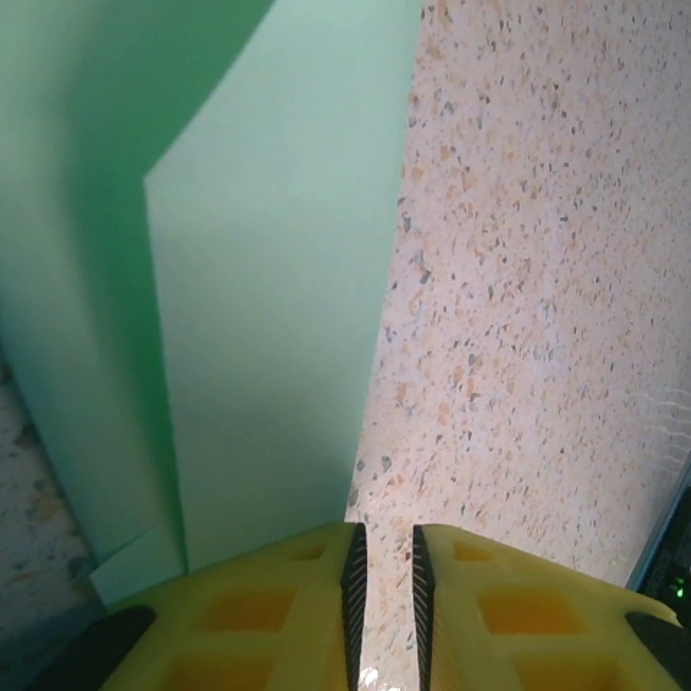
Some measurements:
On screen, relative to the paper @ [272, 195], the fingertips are lower.
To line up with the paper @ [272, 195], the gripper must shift left.
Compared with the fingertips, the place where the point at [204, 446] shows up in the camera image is higher.
